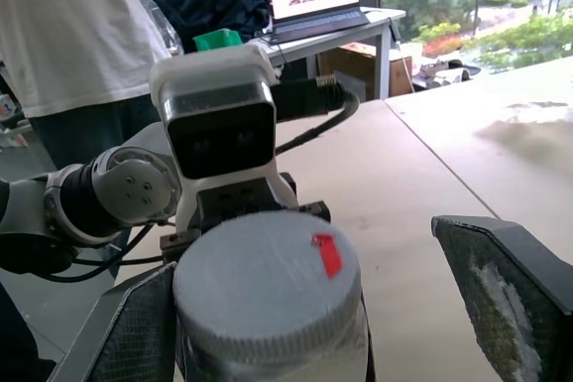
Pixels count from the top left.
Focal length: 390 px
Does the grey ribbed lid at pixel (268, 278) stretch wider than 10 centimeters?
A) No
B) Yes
A
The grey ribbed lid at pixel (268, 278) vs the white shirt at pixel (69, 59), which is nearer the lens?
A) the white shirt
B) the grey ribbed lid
B
